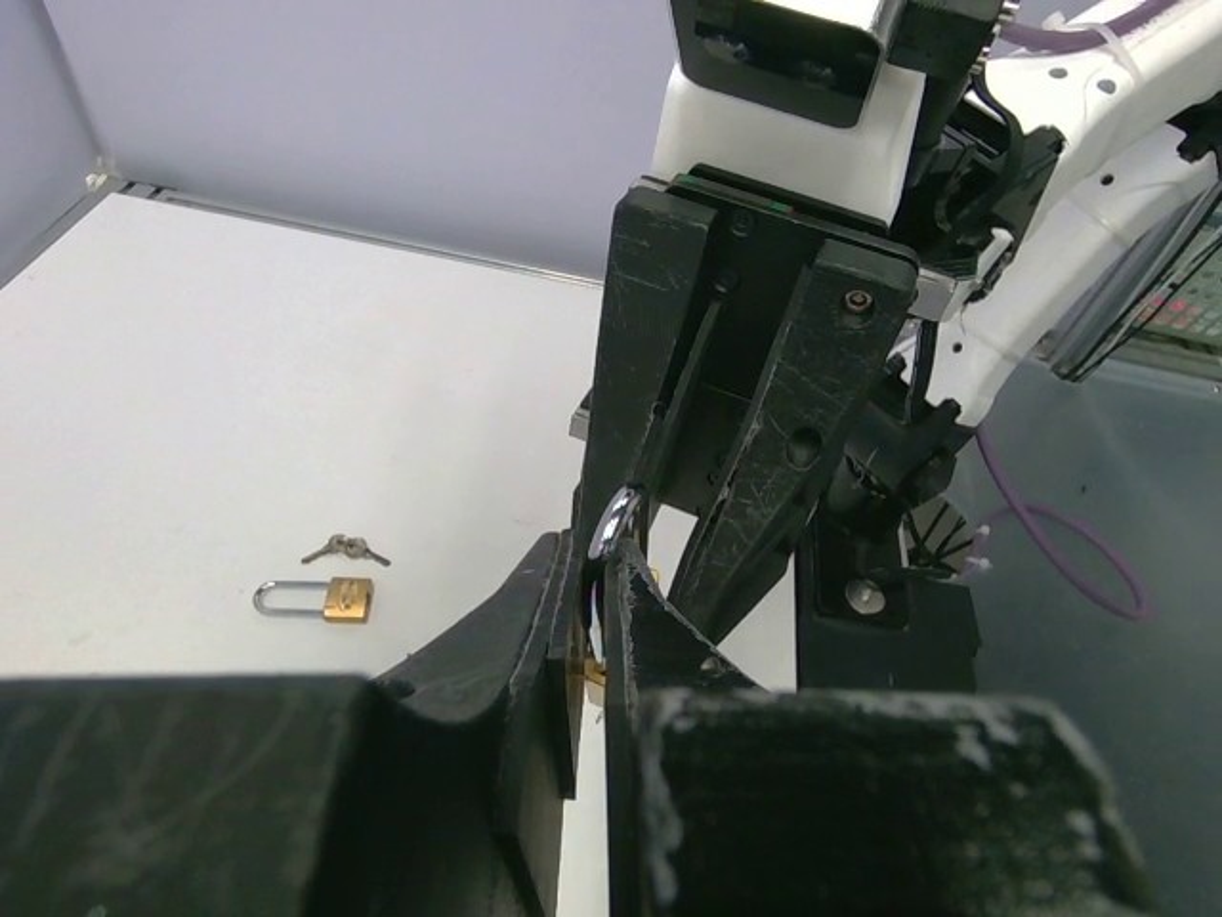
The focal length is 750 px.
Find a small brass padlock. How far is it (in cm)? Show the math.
Position in the image: (350, 593)
Endpoints: (254, 599), (371, 599)
Size in pixels = 371 − 254 = 117 px
Real size ≈ 7.7 cm
Distance = focal length × real size ÷ size in pixels = 750 × 7.7 ÷ 117 = 49.4 cm
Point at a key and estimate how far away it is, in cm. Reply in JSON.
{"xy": [337, 545], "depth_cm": 52.5}
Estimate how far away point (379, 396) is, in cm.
62.2
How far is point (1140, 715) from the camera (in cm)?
53.3
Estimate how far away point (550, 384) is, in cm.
66.0
